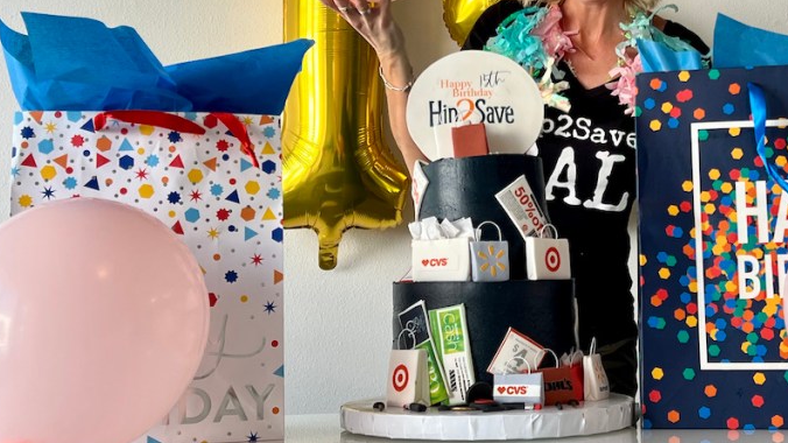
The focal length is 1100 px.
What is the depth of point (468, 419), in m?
1.240
